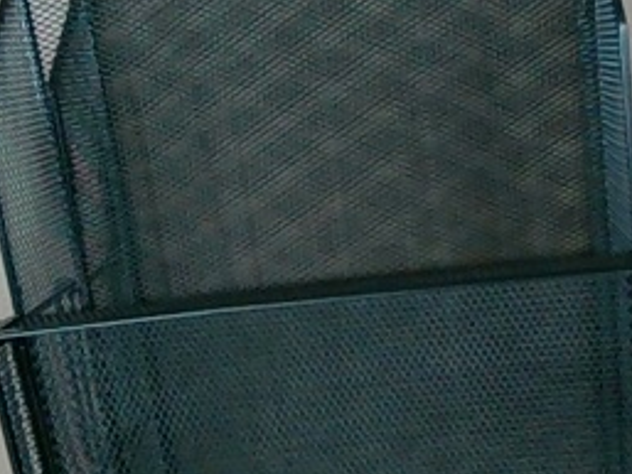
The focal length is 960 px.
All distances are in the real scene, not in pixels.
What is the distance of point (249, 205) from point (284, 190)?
0.019 meters

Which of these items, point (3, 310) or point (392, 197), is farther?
point (3, 310)

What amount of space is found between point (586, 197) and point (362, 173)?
0.113m

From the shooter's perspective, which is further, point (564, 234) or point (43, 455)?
point (564, 234)

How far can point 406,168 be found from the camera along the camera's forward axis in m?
0.477

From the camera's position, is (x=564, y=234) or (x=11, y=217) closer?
(x=11, y=217)

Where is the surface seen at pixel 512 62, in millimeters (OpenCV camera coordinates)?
(96, -85, 460)

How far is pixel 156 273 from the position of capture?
1.656ft

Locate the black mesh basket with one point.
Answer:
(318, 293)

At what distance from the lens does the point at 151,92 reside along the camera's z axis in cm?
48.5

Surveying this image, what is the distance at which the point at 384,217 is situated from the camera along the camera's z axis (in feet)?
1.587

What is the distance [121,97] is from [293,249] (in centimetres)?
11.4

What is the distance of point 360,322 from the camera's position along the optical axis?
495 millimetres

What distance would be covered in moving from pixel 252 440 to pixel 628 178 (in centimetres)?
25.7

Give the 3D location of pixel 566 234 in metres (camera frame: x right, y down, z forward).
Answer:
(0.128, -0.001, 0.474)

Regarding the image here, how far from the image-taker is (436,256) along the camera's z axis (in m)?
0.485

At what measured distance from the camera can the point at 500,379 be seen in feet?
1.602

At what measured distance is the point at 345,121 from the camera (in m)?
0.476
